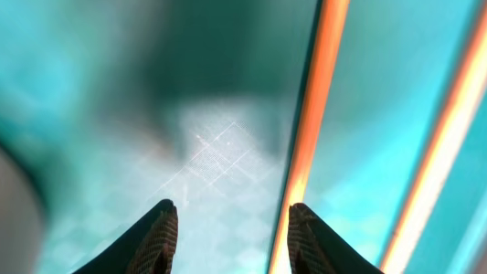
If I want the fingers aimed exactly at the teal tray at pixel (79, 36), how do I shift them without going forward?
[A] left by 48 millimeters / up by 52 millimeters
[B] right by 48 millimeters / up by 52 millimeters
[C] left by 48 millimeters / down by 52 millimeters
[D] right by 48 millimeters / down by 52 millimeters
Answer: [A] left by 48 millimeters / up by 52 millimeters
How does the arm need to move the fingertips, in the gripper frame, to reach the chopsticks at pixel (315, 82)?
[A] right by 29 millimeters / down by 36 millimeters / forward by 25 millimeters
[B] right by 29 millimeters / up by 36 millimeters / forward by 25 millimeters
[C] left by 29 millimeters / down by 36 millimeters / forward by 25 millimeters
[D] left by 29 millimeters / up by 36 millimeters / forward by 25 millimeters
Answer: [B] right by 29 millimeters / up by 36 millimeters / forward by 25 millimeters
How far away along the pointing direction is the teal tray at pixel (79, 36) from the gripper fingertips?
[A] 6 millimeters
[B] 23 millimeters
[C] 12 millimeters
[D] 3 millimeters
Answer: [B] 23 millimeters
